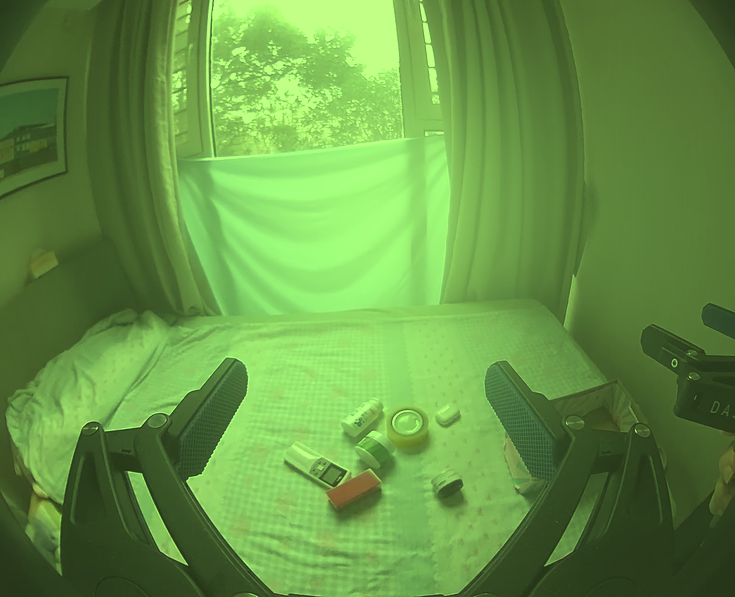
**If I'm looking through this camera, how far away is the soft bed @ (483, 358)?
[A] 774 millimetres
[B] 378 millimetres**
A

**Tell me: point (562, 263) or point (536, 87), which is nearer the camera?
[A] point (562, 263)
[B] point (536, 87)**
B

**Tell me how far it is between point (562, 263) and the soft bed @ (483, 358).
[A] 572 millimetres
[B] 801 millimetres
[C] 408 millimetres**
A

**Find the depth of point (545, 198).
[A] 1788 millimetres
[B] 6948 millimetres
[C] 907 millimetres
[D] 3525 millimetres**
C

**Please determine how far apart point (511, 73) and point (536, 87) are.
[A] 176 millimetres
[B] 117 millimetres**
B

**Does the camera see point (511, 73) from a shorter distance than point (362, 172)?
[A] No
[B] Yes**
B

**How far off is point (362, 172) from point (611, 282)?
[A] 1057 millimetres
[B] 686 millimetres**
A

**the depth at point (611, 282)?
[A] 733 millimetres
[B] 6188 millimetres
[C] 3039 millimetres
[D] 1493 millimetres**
A

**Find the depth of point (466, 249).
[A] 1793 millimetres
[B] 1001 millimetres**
B

